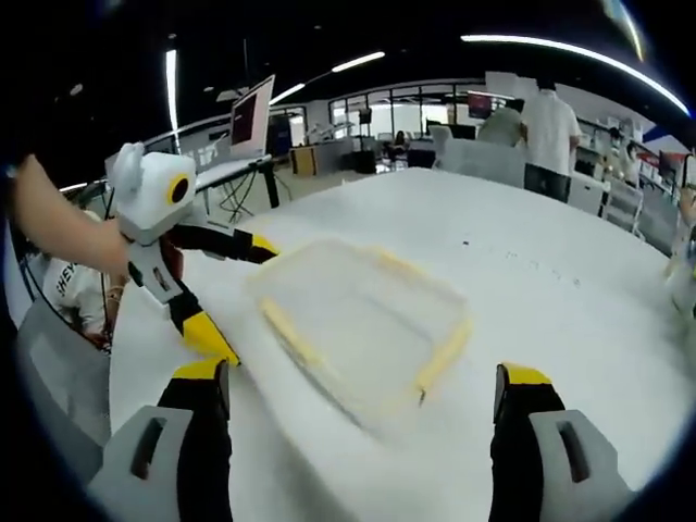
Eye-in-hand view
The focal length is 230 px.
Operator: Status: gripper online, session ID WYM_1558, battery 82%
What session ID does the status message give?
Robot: The session ID is WYM_1558.
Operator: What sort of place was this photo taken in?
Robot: It was taken in a large indoor office or lab space.
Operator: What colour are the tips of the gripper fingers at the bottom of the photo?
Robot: Yellow
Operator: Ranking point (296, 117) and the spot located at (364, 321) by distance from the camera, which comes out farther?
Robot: Point (296, 117)
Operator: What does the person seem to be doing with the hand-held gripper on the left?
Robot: Handling a clear, yellow-edged item
